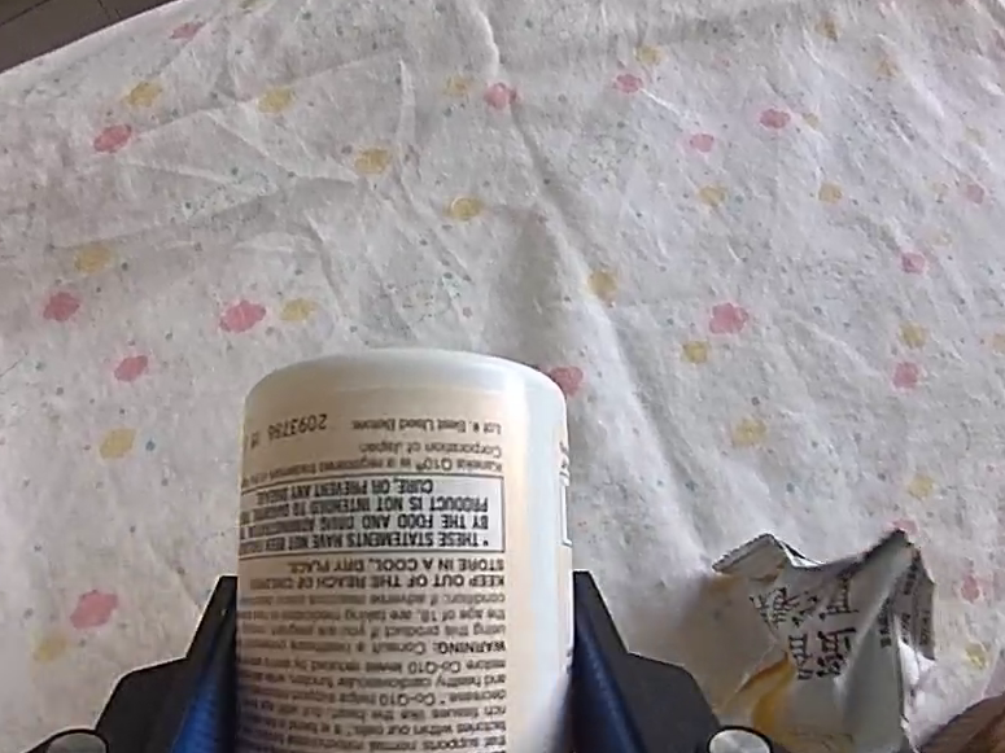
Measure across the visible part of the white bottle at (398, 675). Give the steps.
Actual size ≈ 4.2 cm
Endpoints: (237, 675), (568, 675)
Size in pixels = 568 - 237 = 331 px
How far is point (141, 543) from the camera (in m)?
0.172
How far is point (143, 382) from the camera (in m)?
0.185
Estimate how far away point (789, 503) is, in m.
0.172
